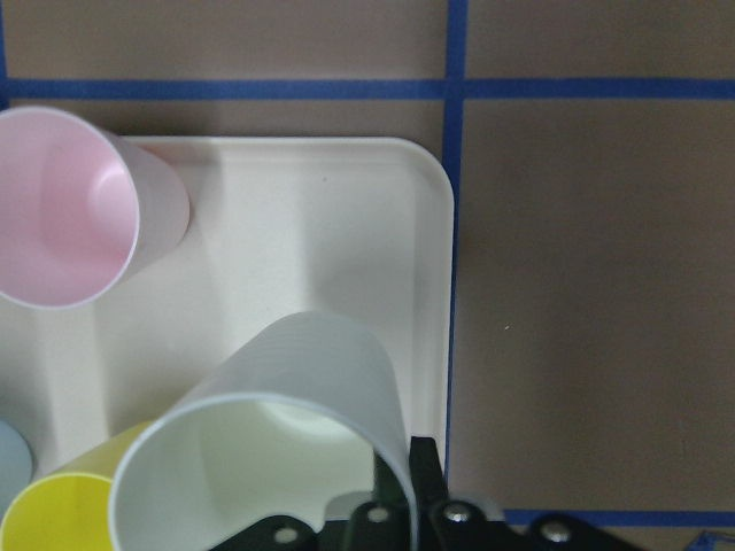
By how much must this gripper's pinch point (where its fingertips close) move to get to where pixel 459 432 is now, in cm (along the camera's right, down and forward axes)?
(3.9, 3.1, 14.5)

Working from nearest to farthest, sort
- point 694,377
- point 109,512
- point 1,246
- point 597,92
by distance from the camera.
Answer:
1. point 109,512
2. point 1,246
3. point 597,92
4. point 694,377

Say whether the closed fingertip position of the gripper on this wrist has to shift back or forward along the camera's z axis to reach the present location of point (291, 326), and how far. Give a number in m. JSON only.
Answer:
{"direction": "forward", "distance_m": 0.035}

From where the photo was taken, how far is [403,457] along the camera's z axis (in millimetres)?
144

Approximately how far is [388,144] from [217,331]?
0.14 metres

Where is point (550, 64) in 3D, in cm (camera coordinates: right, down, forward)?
(9.2, -10.9, 27.1)

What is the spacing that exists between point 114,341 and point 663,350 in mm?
306

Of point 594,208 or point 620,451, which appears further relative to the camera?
point 620,451

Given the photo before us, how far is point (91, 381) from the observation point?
303mm

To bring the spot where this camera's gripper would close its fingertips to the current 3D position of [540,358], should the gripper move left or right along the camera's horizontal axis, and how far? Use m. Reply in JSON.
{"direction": "right", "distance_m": 0.082}

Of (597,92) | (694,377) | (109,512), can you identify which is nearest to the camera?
(109,512)

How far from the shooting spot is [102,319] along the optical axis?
0.974ft

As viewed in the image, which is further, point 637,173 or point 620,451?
point 620,451

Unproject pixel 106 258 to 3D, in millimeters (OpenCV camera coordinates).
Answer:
(-134, -10, 271)

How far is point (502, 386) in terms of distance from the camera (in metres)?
0.30

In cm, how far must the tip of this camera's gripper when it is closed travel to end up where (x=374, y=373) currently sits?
3.2

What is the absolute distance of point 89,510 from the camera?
0.27 m

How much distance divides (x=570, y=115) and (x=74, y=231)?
0.848 feet

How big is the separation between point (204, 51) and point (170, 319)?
14.4cm

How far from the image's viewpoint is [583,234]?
0.935 ft

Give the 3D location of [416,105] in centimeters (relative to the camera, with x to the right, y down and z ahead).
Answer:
(2.4, -9.0, 27.6)

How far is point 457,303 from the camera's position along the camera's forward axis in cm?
29.3

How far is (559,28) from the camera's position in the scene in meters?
0.27

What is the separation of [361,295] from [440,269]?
1.79 inches

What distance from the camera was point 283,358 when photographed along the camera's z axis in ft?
0.50

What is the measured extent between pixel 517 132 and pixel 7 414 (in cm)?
32.7

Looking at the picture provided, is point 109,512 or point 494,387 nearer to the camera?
point 109,512
